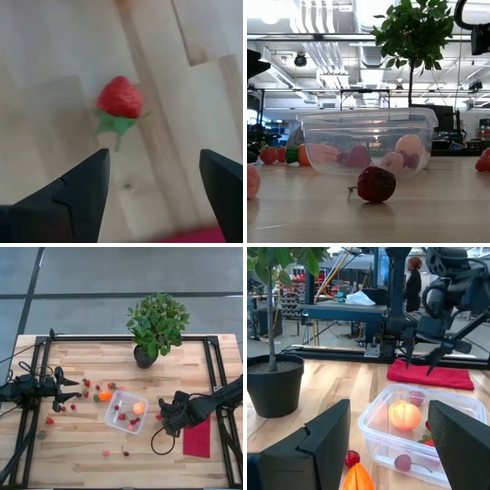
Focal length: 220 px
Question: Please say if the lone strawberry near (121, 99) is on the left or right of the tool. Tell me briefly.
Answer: Hmm, left.

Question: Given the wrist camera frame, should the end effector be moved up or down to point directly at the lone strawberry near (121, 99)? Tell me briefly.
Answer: I'd say up.

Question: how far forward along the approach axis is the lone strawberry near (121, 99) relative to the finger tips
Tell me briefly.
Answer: That'd be 0.040 m.

